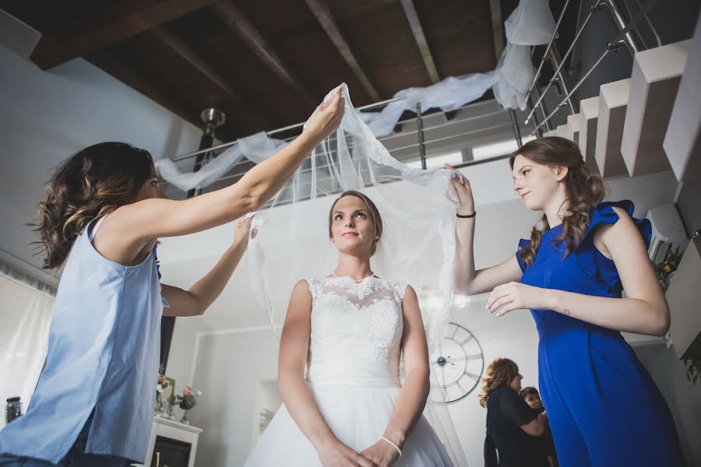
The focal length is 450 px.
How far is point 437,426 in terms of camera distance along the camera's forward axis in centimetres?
161

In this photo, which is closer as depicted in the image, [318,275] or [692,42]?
[692,42]

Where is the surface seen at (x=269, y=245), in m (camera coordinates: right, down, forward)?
(-0.40, 0.06, 2.20)

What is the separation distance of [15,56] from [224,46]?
2.21 metres

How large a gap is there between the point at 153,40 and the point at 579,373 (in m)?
6.07

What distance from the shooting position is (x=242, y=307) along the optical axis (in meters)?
5.87

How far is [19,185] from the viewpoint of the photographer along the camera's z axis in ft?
13.9

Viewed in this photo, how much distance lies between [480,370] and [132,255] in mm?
4736

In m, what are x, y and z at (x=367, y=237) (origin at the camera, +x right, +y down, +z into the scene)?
(0.07, 0.01, 1.87)

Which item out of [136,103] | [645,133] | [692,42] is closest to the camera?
[692,42]

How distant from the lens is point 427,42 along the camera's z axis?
5672 mm

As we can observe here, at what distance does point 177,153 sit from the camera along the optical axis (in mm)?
6547

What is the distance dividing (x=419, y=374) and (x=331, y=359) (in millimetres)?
294

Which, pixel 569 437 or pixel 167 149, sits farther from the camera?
pixel 167 149

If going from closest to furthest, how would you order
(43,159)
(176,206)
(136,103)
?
1. (176,206)
2. (43,159)
3. (136,103)

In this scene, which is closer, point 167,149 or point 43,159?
point 43,159

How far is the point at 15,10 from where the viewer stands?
4766mm

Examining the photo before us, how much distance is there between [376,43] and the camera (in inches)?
222

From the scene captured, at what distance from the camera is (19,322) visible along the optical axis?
4203mm

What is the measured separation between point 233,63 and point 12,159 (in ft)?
9.32

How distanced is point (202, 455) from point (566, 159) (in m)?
5.99

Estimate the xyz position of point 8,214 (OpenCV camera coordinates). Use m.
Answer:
(-3.13, -0.17, 4.11)

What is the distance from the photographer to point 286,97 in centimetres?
651
